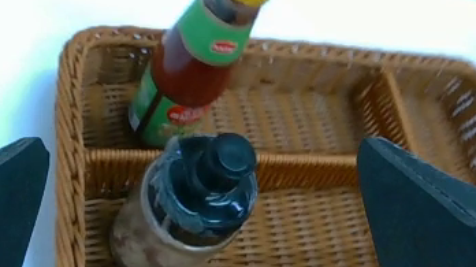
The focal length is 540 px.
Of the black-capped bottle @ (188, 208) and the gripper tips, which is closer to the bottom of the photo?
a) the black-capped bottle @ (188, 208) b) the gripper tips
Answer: a)
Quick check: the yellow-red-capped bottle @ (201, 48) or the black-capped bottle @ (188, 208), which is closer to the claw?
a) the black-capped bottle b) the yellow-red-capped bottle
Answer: a)
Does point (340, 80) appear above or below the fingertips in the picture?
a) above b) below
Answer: a)
